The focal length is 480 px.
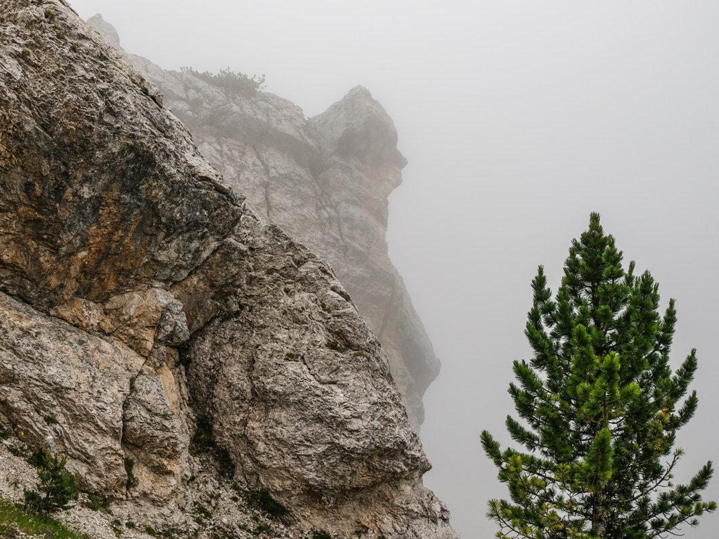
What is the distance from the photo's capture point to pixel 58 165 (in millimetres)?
20143

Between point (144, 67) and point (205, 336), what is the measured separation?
64939mm

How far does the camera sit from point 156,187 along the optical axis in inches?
908

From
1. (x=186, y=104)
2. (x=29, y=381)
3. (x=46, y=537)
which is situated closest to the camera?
(x=46, y=537)

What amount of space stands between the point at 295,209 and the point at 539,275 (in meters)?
53.9

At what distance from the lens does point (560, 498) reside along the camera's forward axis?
18.0m

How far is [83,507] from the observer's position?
679 inches

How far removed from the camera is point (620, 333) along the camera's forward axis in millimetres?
19444

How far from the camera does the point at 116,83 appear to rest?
22230mm

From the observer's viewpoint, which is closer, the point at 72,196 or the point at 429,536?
the point at 72,196

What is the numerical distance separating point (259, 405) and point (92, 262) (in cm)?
1116

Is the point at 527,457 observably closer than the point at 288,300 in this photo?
Yes

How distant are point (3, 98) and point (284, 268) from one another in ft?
53.9

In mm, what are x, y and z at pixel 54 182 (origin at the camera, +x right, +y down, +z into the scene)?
(-13070, -3715, 20216)

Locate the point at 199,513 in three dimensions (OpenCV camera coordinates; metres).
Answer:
(-7.34, 11.19, 21.80)

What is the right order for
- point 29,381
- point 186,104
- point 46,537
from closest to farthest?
point 46,537 < point 29,381 < point 186,104

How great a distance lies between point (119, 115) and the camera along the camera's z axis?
70.7 feet

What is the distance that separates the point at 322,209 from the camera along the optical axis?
7643 cm

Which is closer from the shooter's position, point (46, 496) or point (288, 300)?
point (46, 496)

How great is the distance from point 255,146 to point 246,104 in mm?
8348

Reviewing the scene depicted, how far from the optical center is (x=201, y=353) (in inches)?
1088

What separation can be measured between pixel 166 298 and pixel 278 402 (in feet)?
26.8

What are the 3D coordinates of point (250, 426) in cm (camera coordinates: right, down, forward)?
(-590, 843, 2568)
